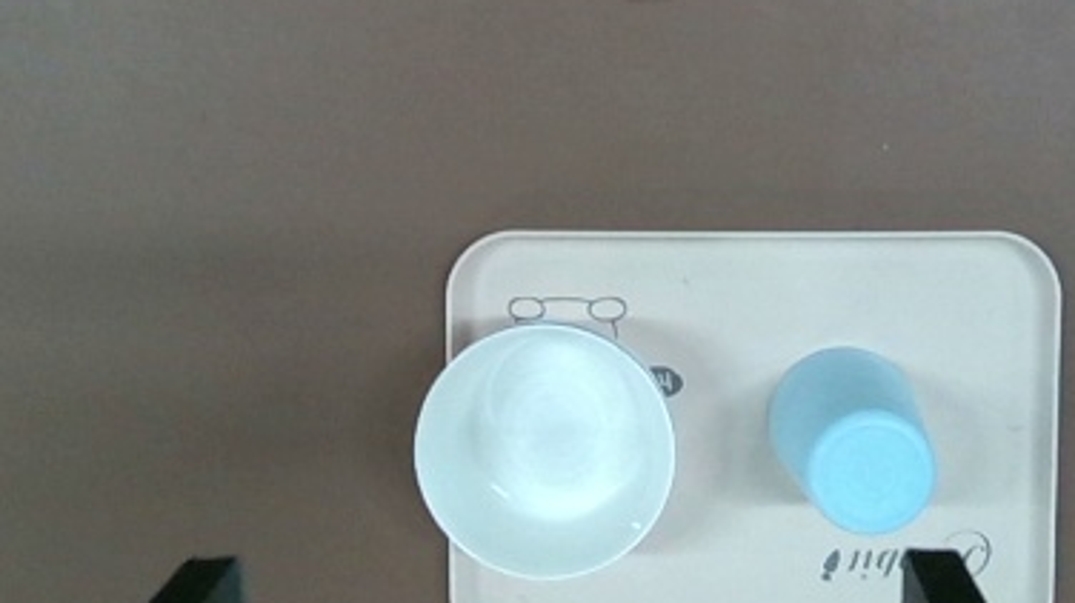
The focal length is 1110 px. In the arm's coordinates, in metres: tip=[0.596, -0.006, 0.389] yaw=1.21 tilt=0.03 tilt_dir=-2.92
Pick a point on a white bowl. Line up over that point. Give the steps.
White bowl: pixel (541, 450)
Going straight down, the gripper lands at: (642, 227)
Offset right in the image ≈ -0.051 m
Offset up in the image ≈ -0.107 m
Image right, in the arm's axes = (cos(yaw), sin(yaw)) = (cos(1.21), sin(1.21)) = (0.353, 0.936)
Image up, in the arm's axes = (-sin(yaw), cos(yaw)) = (-0.936, 0.353)
Move = offset right · image right + offset up · image up = -0.051 · (0.353, 0.936) + (-0.107) · (-0.936, 0.353) = (0.082, -0.086) m
New position = tip + move = (0.596, -0.006) + (0.082, -0.086) = (0.678, -0.092) m
Distance to move = √(0.082² + (-0.086)²) = 0.119 m
Lined up before the move (within 0.02 m)? 0.119 ≥ 0.02, so no
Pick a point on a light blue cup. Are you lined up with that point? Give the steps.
Light blue cup: pixel (847, 430)
Going straight down, the gripper lands at: (642, 227)
Offset right in the image ≈ 0.089 m
Offset up in the image ≈ -0.077 m
Image right, in the arm's axes = (cos(yaw), sin(yaw)) = (cos(1.21), sin(1.21)) = (0.353, 0.936)
Image up, in the arm's axes = (-sin(yaw), cos(yaw)) = (-0.936, 0.353)
Move = offset right · image right + offset up · image up = 0.089 · (0.353, 0.936) + (-0.077) · (-0.936, 0.353) = (0.103, 0.056) m
New position = tip + move = (0.596, -0.006) + (0.103, 0.056) = (0.699, 0.050) m
Distance to move = √(0.103² + 0.056²) = 0.117 m
Lined up (within 0.02 m)? 0.117 ≥ 0.02, so no
